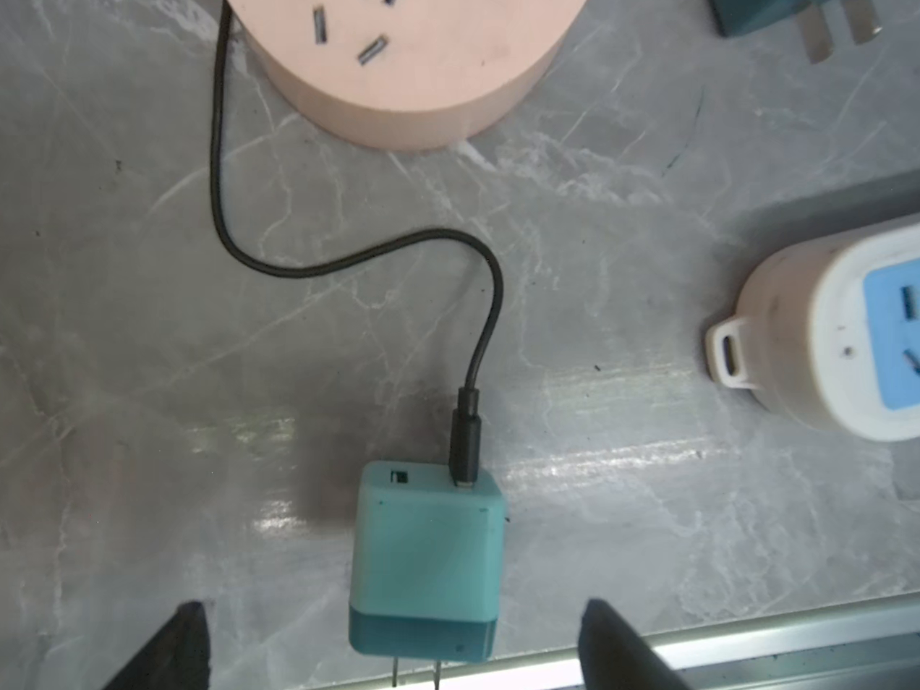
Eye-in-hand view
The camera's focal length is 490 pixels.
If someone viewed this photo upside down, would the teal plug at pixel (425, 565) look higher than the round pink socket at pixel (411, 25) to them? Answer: yes
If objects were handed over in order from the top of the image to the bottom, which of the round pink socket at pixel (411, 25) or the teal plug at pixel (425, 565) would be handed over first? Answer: the round pink socket
